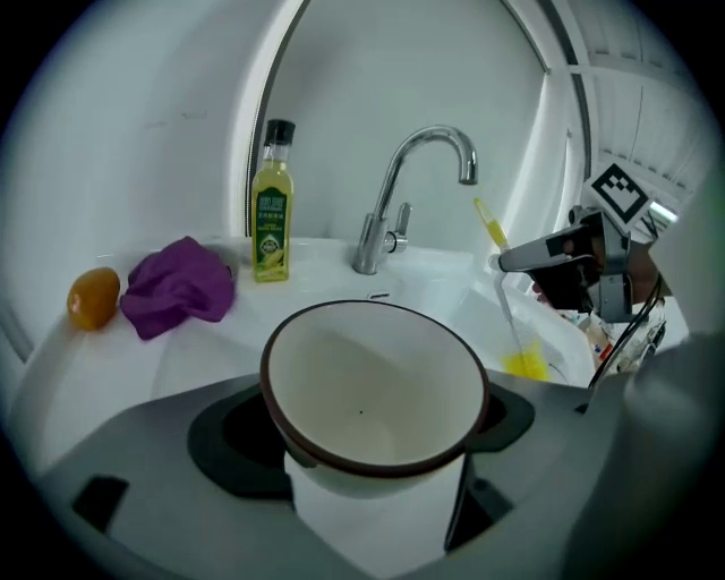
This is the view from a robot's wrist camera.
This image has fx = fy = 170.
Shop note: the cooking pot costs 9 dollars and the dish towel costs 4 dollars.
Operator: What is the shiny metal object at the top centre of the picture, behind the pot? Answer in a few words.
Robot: A chrome faucet
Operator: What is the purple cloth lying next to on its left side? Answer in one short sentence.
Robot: The purple cloth is next to an orange, rounded object.
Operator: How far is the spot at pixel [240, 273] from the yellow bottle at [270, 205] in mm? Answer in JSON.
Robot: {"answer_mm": 107}
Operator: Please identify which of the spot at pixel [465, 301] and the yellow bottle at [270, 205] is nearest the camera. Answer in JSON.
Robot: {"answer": "yellow bottle at [270, 205]"}
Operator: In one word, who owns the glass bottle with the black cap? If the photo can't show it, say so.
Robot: Unknown
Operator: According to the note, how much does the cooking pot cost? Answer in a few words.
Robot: 9 dollars
